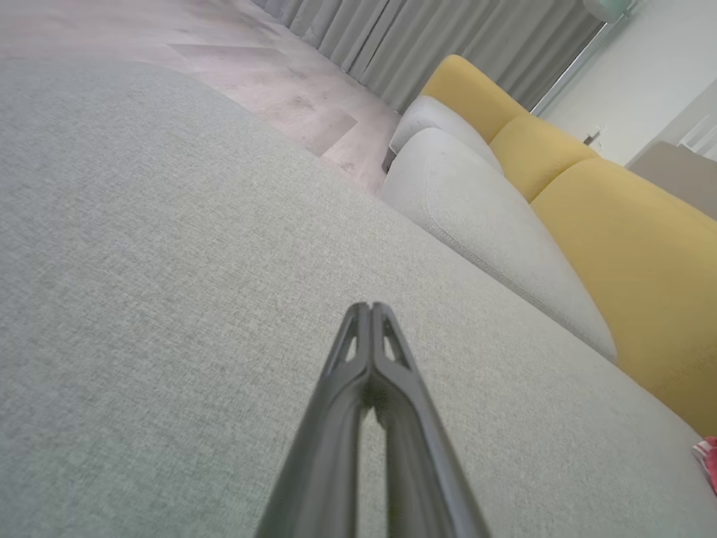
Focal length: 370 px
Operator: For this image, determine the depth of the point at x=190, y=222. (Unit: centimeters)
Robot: ~22.2 cm.
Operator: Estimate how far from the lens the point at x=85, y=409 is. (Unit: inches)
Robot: ~5.1 in.
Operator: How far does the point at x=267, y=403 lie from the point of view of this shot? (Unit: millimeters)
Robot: ~167 mm.
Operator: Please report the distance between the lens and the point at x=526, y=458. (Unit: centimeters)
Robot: ~23.4 cm.
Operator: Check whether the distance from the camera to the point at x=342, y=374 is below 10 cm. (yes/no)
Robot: Yes.
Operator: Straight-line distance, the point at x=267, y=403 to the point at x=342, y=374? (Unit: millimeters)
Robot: ~107 mm.
